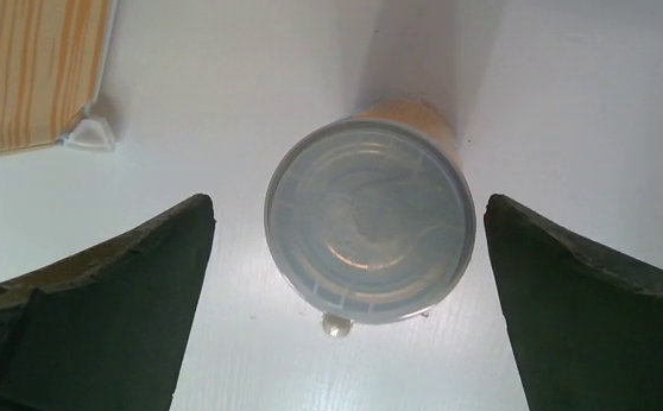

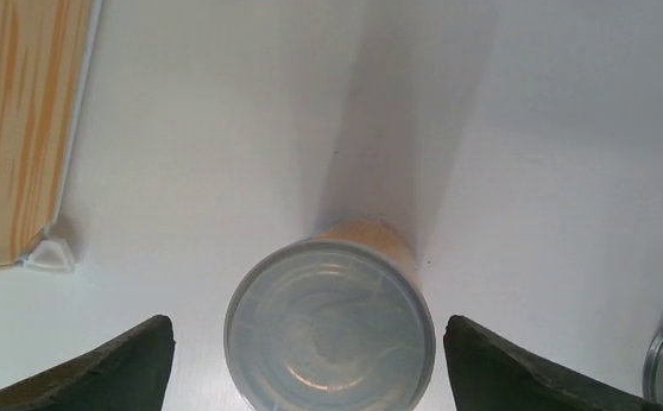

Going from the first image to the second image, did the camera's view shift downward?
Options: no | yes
no
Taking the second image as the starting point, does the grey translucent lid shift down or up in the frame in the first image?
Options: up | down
up
